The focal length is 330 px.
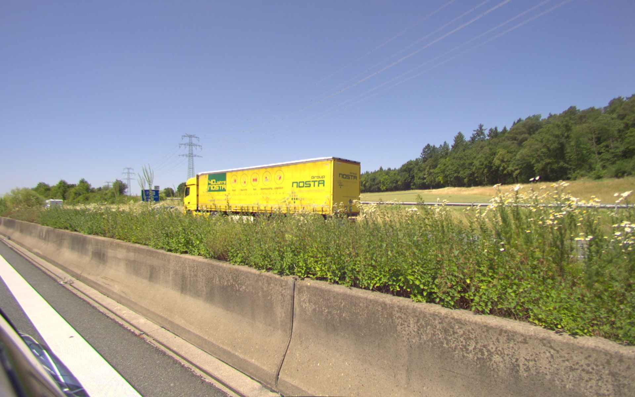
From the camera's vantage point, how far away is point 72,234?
782 cm

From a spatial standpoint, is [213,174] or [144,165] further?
[213,174]

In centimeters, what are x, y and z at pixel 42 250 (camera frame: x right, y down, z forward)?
(-787, 150, 961)

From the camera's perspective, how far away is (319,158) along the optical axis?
17.6 meters

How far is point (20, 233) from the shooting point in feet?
44.3

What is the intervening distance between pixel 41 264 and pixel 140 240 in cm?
545

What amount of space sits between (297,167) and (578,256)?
42.6 feet

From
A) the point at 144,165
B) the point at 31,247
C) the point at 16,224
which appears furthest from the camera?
the point at 16,224

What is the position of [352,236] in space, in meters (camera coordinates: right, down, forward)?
(0.49, 0.47, 4.10)

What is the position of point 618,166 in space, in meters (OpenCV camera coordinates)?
(66.17, -6.57, 71.37)

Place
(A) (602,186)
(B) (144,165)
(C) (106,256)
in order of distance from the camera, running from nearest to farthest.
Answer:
1. (C) (106,256)
2. (B) (144,165)
3. (A) (602,186)

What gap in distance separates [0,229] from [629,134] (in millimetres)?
107860

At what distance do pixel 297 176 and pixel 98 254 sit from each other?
12979 millimetres

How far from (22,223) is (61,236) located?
6.92m

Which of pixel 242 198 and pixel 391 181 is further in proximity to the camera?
pixel 242 198

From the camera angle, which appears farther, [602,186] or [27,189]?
[602,186]

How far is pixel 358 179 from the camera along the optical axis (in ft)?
52.2

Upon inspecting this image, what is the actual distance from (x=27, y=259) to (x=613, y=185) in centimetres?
8188

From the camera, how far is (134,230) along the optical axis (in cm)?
576

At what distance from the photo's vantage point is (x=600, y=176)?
77.8 metres

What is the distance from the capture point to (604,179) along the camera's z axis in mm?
75710

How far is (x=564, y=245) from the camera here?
2.50 metres

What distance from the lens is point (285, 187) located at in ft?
63.4
